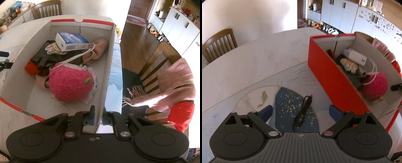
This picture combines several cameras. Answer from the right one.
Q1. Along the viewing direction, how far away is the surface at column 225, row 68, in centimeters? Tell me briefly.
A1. Maybe 30.5cm.

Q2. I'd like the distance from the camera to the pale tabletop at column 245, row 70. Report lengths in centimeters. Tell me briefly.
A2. Close to 29.9cm.

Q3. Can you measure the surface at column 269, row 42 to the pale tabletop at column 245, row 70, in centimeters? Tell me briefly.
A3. Just about 18.1cm.

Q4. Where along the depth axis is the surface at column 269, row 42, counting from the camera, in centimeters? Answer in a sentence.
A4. It's roughly 39.6cm from the lens.

